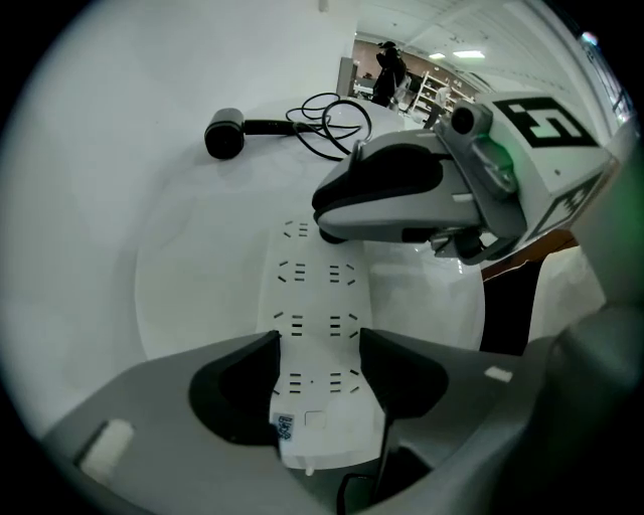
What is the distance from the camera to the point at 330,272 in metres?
0.110

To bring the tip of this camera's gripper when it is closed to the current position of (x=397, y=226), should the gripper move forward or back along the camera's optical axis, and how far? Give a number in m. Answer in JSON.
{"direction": "back", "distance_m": 0.035}

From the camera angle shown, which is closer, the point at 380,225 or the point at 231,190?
the point at 380,225

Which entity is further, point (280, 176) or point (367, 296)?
point (280, 176)

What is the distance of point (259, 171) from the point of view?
20.8cm

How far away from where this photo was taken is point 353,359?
9.6 centimetres

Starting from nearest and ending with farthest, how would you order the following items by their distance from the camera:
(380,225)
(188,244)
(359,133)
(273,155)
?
(380,225) < (188,244) < (273,155) < (359,133)

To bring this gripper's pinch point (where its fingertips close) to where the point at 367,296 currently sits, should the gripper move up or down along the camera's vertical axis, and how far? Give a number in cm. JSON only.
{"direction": "up", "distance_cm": 2.2}

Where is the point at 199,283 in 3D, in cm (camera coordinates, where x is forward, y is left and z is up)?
(13.1, 12.7, -3.0)

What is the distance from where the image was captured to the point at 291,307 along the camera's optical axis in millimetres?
102

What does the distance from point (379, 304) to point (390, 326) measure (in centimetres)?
2.5

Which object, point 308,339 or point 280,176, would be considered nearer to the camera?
point 308,339

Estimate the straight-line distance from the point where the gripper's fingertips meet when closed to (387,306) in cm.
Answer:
6.9

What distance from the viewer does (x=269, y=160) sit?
0.223 metres

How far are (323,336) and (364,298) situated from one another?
0.041 meters

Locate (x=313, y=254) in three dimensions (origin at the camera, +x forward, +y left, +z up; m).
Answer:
(0.112, 0.006, 0.000)

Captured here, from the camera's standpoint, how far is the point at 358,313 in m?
0.105

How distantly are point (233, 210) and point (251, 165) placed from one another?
0.100m

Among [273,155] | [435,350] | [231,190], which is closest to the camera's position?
[435,350]

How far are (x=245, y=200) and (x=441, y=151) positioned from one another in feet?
0.688

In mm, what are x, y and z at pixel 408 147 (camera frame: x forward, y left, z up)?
(80, -57, 72)

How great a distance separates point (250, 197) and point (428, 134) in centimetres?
20.4

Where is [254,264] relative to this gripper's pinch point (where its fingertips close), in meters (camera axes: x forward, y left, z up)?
(0.037, 0.078, 0.044)

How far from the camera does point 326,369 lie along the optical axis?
93mm

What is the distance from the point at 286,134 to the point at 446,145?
31.1cm

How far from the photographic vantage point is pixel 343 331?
0.330ft

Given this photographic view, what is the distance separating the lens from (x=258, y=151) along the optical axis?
0.765 feet
